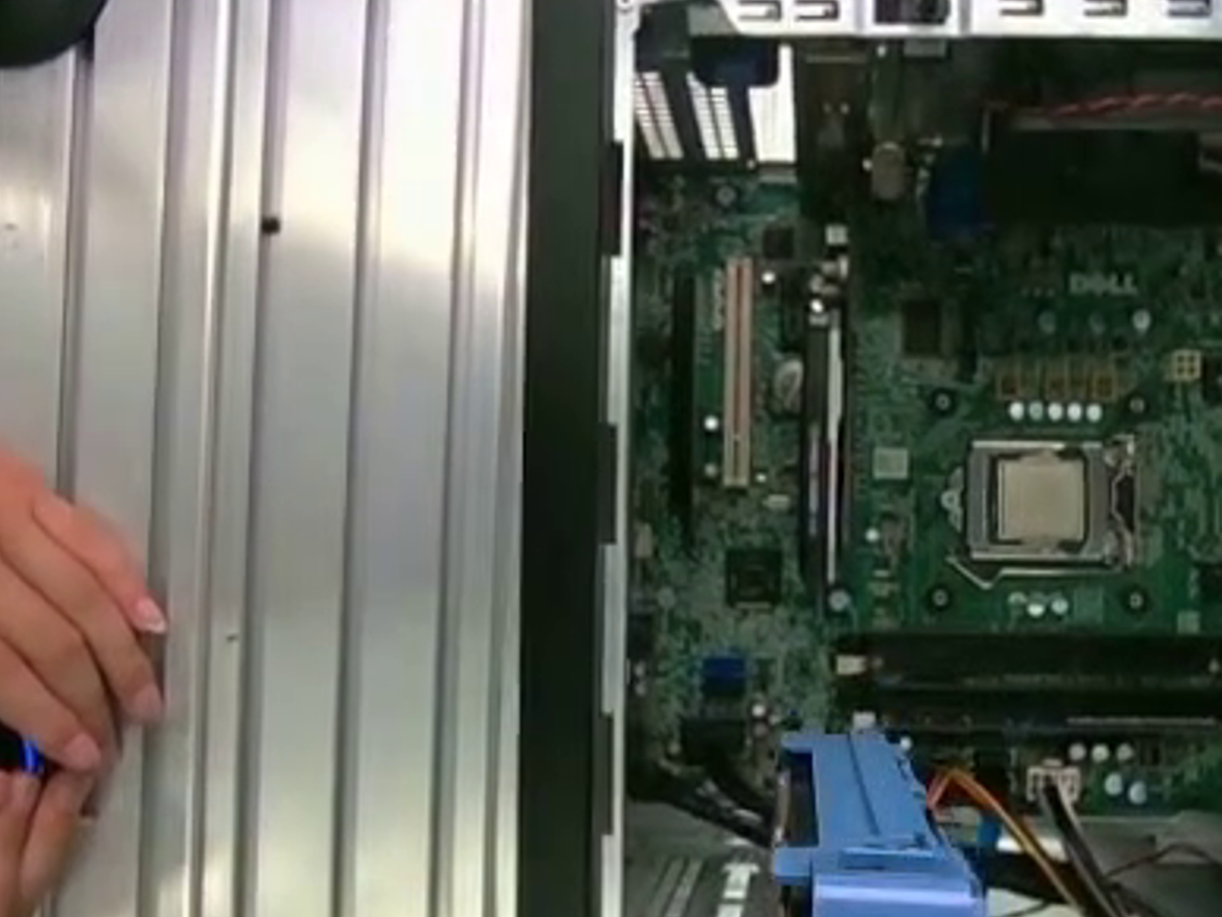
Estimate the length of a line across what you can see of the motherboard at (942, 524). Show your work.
Actual span ≈ 20.3 cm
Opposite edges: (922, 761), (967, 233)
Span in pixels = √((967 - 922)² + (761 - 233)²) = 530 px
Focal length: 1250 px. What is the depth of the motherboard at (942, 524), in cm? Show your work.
Distance from the camera = focal length × actual span / span in pixels = 1250 × 20.3 / 530 = 47.9 cm
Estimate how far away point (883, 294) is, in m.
0.48
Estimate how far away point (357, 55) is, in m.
0.51
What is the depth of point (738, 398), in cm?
47.3
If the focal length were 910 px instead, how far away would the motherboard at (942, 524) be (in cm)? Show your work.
Distance from the camera = focal length × actual span / span in pixels = 910 × 20.3 / 530 = 34.9 cm
